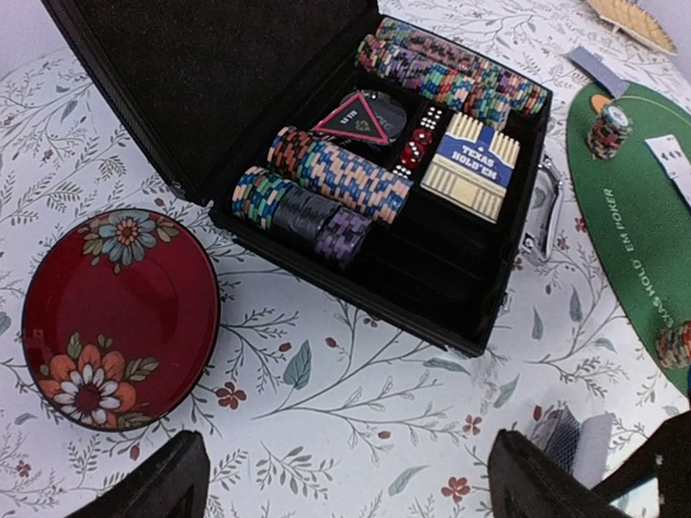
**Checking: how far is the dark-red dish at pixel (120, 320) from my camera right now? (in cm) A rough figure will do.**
Roughly 24 centimeters from the viewpoint.

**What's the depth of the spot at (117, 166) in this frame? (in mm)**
Roughly 298 millimeters from the viewpoint.

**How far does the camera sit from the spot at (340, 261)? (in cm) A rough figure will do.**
It's 25 centimeters away.

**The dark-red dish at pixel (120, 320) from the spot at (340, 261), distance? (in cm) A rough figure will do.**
Just about 16 centimeters.

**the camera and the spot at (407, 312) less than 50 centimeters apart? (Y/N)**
Y.

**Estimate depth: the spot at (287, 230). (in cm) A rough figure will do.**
25 centimeters, roughly.

